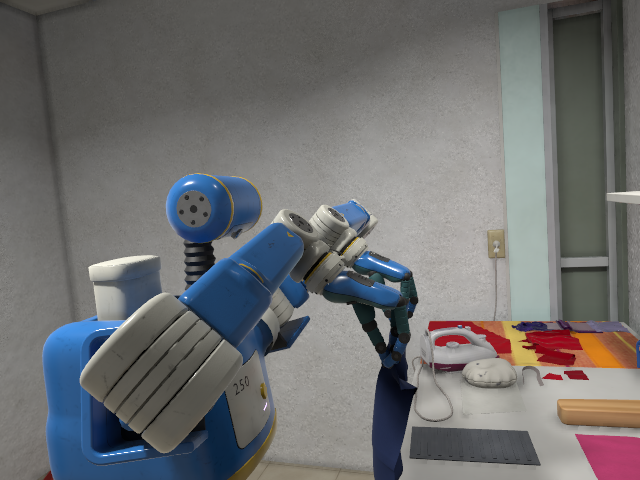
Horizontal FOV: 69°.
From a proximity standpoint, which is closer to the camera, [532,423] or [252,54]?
[532,423]

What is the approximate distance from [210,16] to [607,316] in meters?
2.34

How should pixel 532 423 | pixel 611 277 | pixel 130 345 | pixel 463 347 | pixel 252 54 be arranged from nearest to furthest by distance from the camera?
pixel 130 345 → pixel 532 423 → pixel 463 347 → pixel 611 277 → pixel 252 54

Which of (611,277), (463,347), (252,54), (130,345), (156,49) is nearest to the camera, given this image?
(130,345)

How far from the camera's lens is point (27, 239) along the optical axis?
254.0 centimetres

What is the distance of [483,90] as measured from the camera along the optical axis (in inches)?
78.71

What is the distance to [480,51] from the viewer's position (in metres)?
1.99

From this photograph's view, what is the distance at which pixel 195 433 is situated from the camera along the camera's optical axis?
68.2 cm

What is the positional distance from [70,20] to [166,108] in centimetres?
78.5

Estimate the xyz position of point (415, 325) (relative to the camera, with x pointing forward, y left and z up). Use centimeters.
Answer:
(220.0, -45.0, -40.3)

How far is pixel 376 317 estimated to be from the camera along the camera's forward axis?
225.3 cm

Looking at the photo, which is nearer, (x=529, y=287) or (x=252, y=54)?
(x=529, y=287)

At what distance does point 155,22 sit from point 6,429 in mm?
2227

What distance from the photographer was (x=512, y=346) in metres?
1.69

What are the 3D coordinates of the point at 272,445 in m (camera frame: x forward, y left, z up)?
(2.506, 0.255, -1.104)

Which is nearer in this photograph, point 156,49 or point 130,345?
point 130,345

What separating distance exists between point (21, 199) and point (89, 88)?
2.334 ft

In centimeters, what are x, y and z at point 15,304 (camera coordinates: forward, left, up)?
(245.5, 160.2, -33.9)

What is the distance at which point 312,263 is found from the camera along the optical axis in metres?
0.64

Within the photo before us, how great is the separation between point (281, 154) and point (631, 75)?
58.43 inches

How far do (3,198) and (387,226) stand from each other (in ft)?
6.49

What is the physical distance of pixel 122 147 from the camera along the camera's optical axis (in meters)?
2.58

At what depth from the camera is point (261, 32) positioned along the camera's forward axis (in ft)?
7.44
